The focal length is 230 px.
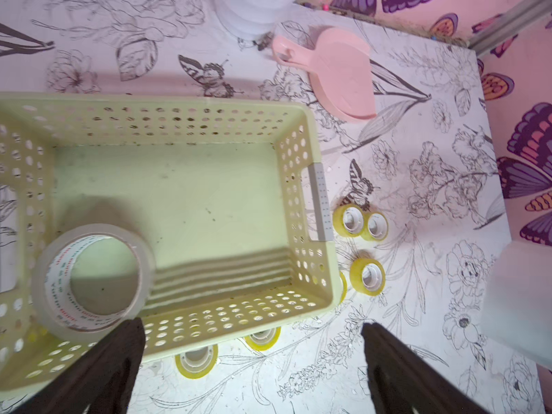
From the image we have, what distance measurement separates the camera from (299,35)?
1.258 feet

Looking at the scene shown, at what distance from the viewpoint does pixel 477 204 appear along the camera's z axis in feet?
1.603

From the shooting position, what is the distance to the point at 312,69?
0.357 m

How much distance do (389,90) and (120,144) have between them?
45.1 centimetres

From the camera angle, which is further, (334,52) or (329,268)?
(334,52)

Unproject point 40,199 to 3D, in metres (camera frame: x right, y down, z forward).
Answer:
(-0.229, -0.007, 0.203)

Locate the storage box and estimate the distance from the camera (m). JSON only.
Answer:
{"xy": [183, 121], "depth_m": 0.244}

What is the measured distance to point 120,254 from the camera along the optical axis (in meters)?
0.243

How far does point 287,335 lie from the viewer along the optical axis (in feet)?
1.015

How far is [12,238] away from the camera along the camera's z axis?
0.169 meters

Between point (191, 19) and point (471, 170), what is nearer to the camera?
point (191, 19)

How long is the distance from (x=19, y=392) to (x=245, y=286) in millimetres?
205

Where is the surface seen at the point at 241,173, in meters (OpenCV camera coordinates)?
(-0.049, -0.042, 0.311)

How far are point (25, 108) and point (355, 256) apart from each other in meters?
0.409

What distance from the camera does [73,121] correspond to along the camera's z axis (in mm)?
203

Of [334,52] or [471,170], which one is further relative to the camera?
[471,170]

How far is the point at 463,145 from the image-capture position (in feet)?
1.642

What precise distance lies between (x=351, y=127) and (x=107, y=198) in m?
0.367
